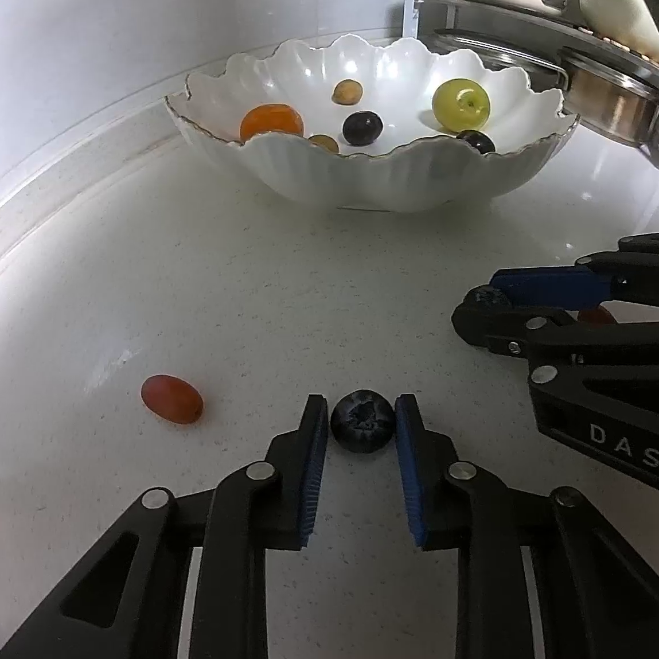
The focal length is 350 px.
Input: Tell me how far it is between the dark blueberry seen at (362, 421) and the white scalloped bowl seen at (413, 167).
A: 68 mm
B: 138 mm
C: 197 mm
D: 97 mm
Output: D
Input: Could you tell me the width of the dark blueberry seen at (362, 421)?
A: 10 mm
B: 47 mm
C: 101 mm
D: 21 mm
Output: D
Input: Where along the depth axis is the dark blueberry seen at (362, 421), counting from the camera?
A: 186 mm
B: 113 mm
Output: B
